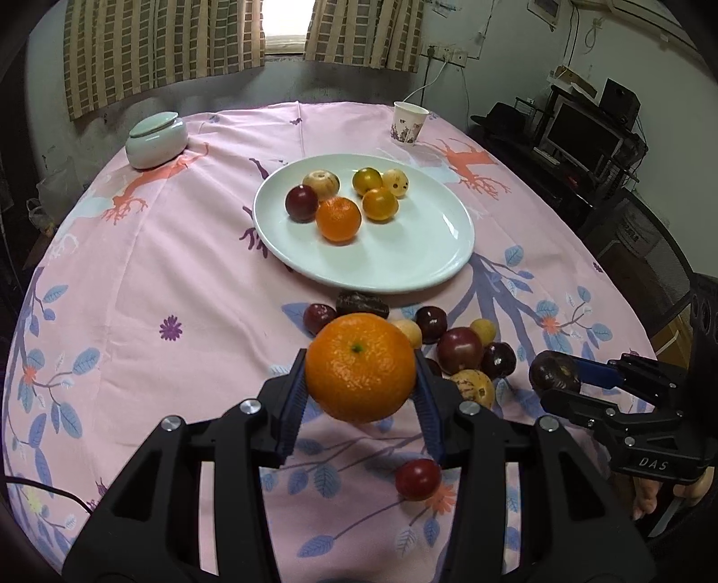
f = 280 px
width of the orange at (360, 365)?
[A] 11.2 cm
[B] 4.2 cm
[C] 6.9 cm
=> B
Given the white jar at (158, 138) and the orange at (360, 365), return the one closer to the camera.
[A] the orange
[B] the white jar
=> A
